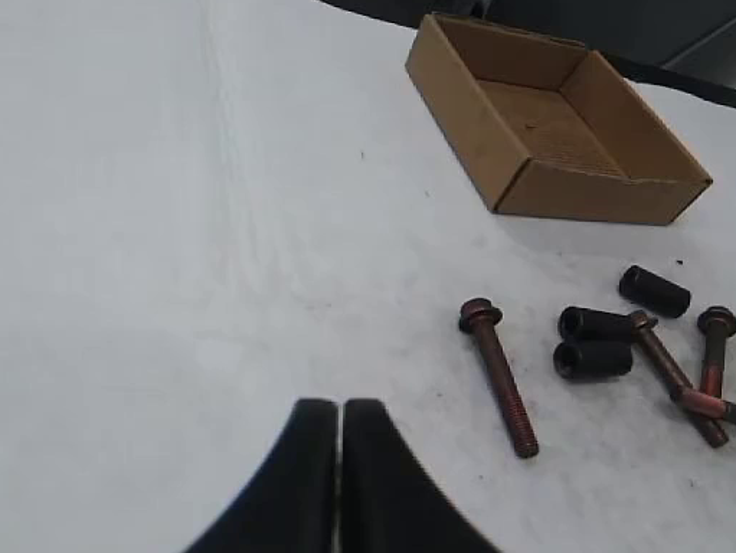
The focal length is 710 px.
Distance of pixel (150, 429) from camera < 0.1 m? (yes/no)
no

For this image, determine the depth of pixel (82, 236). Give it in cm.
roughly 29.7 cm

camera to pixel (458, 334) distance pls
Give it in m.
roughly 0.330 m

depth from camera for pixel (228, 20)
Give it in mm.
roughly 470 mm

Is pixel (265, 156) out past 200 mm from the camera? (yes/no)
yes

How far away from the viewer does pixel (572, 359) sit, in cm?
roughly 33.2 cm

